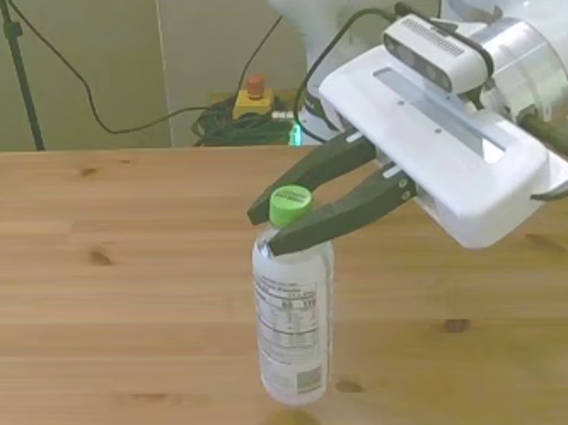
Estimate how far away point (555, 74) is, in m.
0.436
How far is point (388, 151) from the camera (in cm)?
45.3
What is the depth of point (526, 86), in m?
0.434
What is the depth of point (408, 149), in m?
0.445
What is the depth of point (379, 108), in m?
0.486
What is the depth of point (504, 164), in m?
0.404
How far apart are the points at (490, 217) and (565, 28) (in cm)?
15.3
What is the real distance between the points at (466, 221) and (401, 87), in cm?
14.3
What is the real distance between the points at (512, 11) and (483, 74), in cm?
6.8
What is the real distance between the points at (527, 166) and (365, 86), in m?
0.152
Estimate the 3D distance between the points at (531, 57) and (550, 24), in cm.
3.0
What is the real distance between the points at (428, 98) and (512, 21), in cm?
7.5
